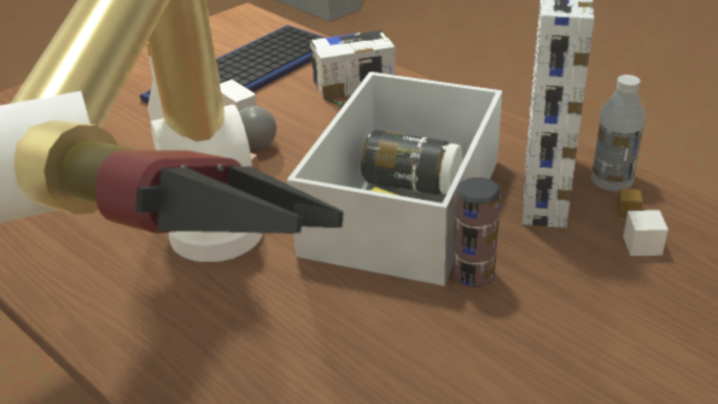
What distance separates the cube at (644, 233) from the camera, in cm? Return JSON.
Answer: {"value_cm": 105.4}
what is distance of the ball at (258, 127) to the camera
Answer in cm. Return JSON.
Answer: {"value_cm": 128.2}
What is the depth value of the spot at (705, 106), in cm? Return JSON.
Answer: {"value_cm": 273.8}
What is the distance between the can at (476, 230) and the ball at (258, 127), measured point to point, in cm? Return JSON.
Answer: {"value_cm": 43.6}
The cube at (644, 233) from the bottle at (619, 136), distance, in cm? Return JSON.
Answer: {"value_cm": 16.0}
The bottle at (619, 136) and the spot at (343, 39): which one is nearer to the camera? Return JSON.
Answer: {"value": "bottle at (619, 136)"}
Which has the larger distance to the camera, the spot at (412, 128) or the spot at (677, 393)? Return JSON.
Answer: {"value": "spot at (412, 128)"}
